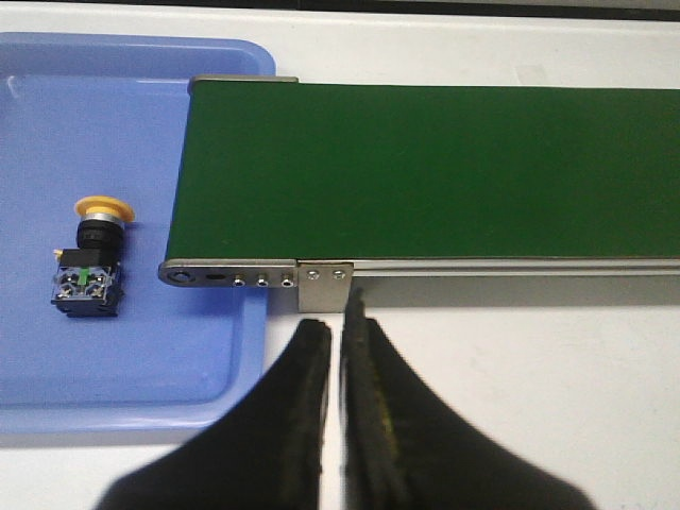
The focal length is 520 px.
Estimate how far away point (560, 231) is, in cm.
32.7
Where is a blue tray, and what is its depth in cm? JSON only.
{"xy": [92, 105], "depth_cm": 45.1}
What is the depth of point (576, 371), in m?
0.347
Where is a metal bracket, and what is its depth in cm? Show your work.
Pixel: (324, 282)
Edges: (299, 286), (350, 286)
Apparent size = 350 - 299 = 51 px
Real size ≈ 3.2 cm
Distance from the camera = focal length · real size / apparent size = 520 · 3.2 / 51 = 32.6 cm
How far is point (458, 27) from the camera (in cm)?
53.8
